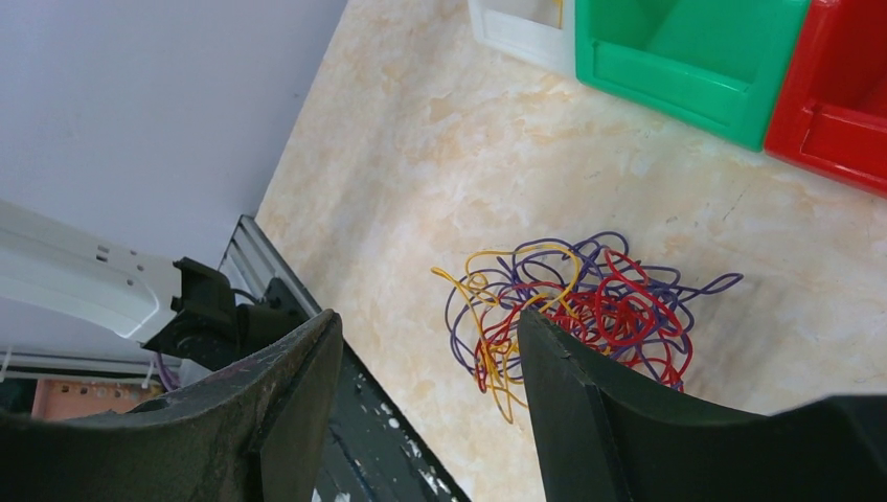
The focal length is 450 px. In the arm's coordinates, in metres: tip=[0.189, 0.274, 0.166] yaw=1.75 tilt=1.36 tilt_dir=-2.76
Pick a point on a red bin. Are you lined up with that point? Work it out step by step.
Red bin: at (826, 135)
Where the gripper would land if lowered straight down: (627, 370)
Error right in the image ≈ 0.114 m
Error up in the image ≈ 0.073 m
Image right, in the arm's axes = (cos(yaw), sin(yaw)) = (cos(1.75), sin(1.75)) = (-0.178, 0.984)
Image up, in the arm's axes = (-sin(yaw), cos(yaw)) = (-0.984, -0.178)
Move = error right × image right + error up × image up = 0.114 × (-0.178, 0.984) + 0.073 × (-0.984, -0.178) = (-0.092, 0.099) m
Goal = tip + move = (0.189, 0.274) + (-0.092, 0.099) = (0.097, 0.373) m
Length of the move = √((-0.092)² + 0.099²) = 0.135 m
Lined up (within 0.02 m)? 0.135 ≥ 0.02, so no
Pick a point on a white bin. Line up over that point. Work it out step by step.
White bin: at (525, 26)
Where the gripper would land if lowered straight down: (627, 370)
Error right in the image ≈ -0.008 m
Error up in the image ≈ 0.228 m
Image right, in the arm's axes = (cos(yaw), sin(yaw)) = (cos(1.75), sin(1.75)) = (-0.178, 0.984)
Image up, in the arm's axes = (-sin(yaw), cos(yaw)) = (-0.984, -0.178)
Move = error right × image right + error up × image up = -0.008 × (-0.178, 0.984) + 0.228 × (-0.984, -0.178) = (-0.223, -0.048) m
Goal = tip + move = (0.189, 0.274) + (-0.223, -0.048) = (-0.034, 0.226) m
Length of the move = √((-0.223)² + (-0.048)²) = 0.228 m
Lined up already (within 0.02 m)? 0.228 ≥ 0.02, so no
